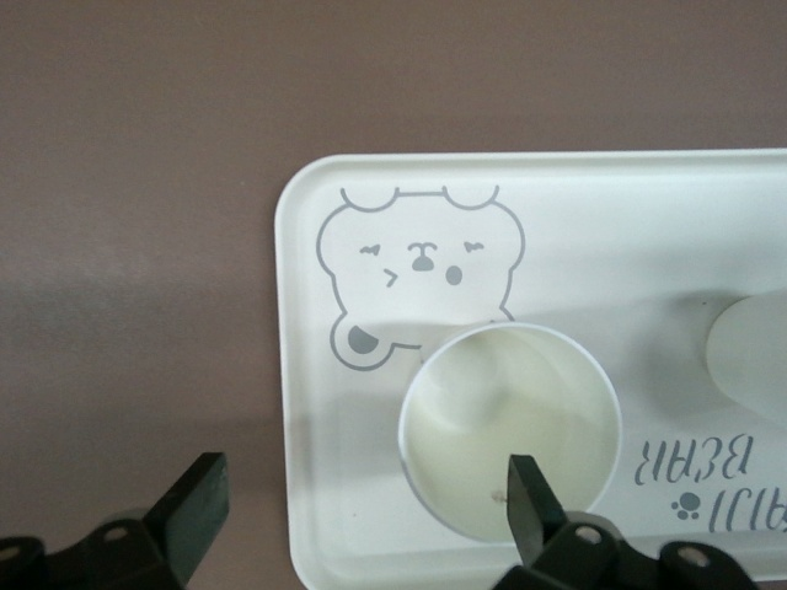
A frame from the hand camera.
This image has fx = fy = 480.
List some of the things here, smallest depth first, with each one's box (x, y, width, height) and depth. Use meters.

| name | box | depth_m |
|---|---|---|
| white cup | [706, 290, 81, 138] | 0.222 |
| white cup | [398, 322, 224, 219] | 0.241 |
| white tray | [275, 150, 512, 440] | 0.243 |

